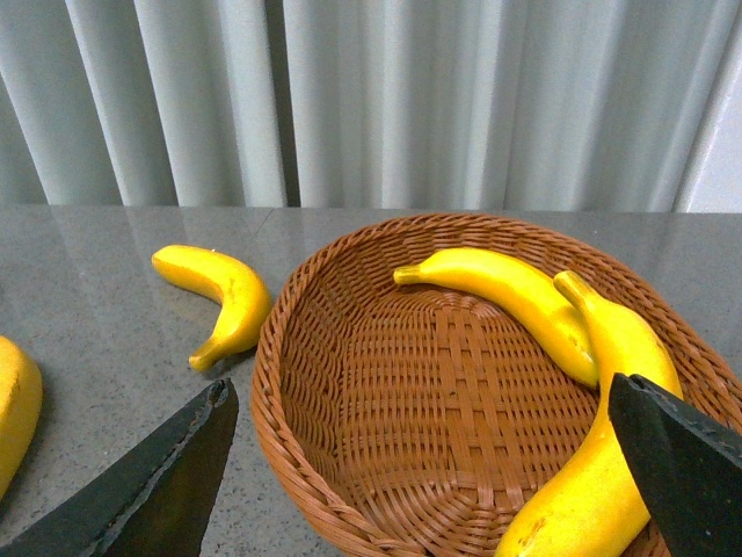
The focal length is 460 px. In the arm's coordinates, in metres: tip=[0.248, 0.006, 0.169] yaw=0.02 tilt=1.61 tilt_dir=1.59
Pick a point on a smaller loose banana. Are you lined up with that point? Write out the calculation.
Smaller loose banana: pixel (219, 296)
Where the gripper would land if lowered vertically: below the picture
Offset right in the picture ≈ -0.140 m
Offset up in the picture ≈ 0.260 m
Picture right, in the arm's axes = (cos(yaw), sin(yaw)) = (cos(0.02), sin(0.02)) = (1.000, 0.020)
Picture up, in the arm's axes = (-sin(yaw), cos(yaw)) = (-0.020, 1.000)
Move = offset right * picture right + offset up * picture up = -0.140 * (1.000, 0.020) + 0.260 * (-0.020, 1.000) = (-0.145, 0.257) m
Target = tip + move = (0.248, 0.006) + (-0.145, 0.257) = (0.103, 0.263) m
Length of the move = sqrt((-0.145)^2 + 0.257^2) = 0.295 m
Lined up (within 0.02 m)? 0.295 >= 0.02, so no
